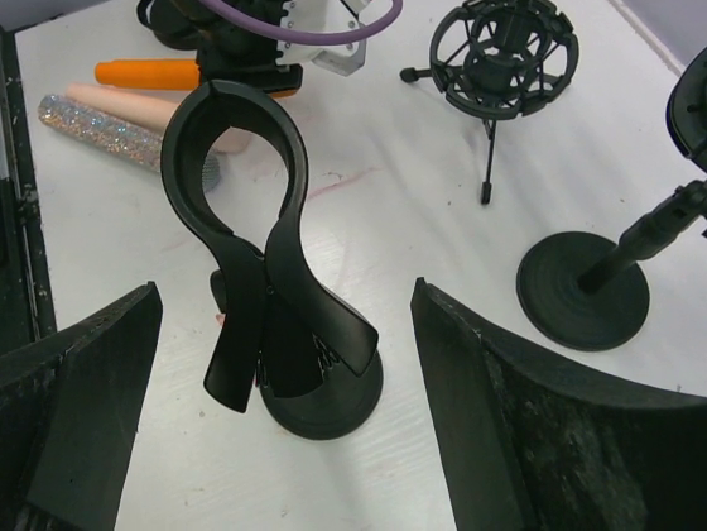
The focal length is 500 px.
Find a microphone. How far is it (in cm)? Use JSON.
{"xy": [498, 76], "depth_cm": 33.9}
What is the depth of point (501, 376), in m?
0.083
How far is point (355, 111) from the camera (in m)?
0.556
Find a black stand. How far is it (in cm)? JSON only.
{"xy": [582, 287], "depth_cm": 43.1}
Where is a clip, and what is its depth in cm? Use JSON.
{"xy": [291, 331], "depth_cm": 14.8}
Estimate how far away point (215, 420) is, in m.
0.436
